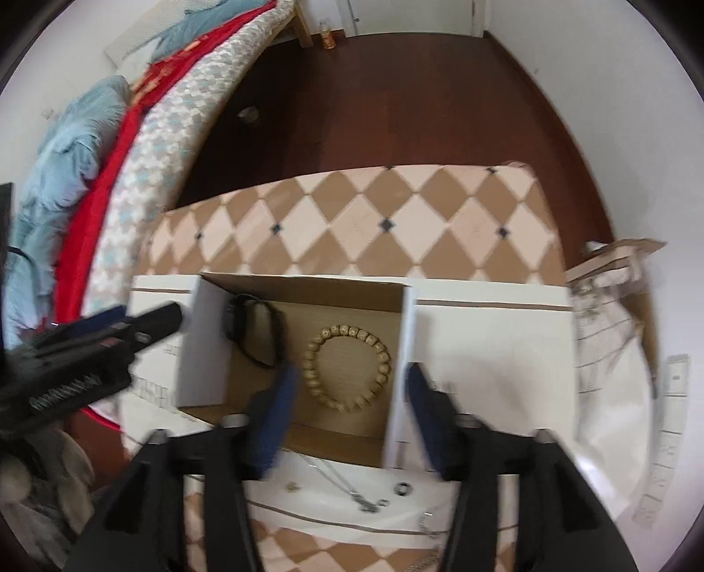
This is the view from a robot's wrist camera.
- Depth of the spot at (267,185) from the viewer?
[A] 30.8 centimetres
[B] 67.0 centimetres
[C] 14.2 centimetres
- A
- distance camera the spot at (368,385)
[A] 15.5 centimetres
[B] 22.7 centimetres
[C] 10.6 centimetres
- B
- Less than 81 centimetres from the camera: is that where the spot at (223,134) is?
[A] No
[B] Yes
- A
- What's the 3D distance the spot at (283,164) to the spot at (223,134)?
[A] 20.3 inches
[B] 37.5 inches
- A
